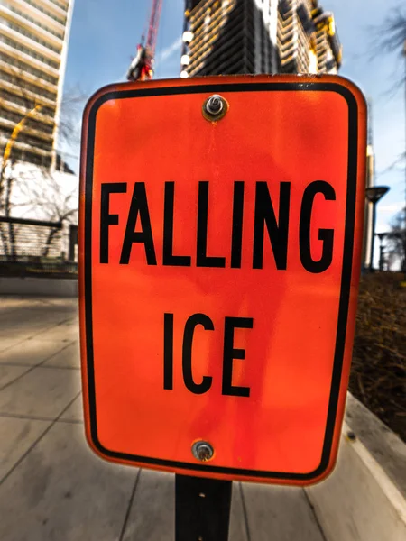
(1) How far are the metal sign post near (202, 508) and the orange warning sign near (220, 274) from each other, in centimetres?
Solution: roughly 30.5 cm
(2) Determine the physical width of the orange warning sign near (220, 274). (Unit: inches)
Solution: The orange warning sign near (220, 274): about 11.8 in.
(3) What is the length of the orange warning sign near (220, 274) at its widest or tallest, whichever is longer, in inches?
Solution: 17.1 in or so.
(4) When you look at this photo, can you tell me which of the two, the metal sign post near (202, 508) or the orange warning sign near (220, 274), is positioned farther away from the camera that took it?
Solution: The metal sign post, it's more distant.
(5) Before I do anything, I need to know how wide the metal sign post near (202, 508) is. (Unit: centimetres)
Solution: The metal sign post near (202, 508): about 7.0 cm.
